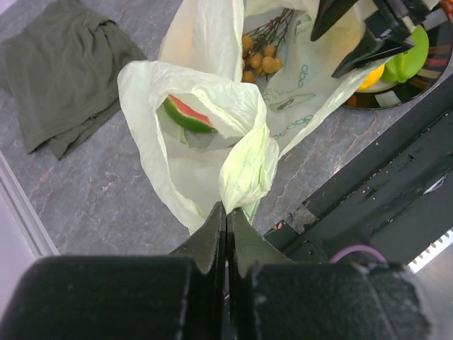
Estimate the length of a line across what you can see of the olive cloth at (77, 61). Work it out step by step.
True size ≈ 23.7 cm
Opposite edges: (18, 113), (117, 27)
Apparent size = √((117 − 18)² + (113 − 27)²) = 131 px
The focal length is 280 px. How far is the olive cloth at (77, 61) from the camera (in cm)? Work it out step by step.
Depth = focal length × true size / apparent size = 280 × 23.7 / 131 = 50.7 cm
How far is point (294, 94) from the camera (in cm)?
39.7
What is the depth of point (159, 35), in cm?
50.4
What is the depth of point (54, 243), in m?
0.462
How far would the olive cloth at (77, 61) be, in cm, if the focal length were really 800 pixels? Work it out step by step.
Depth = focal length × true size / apparent size = 800 × 23.7 / 131 = 144.7 cm
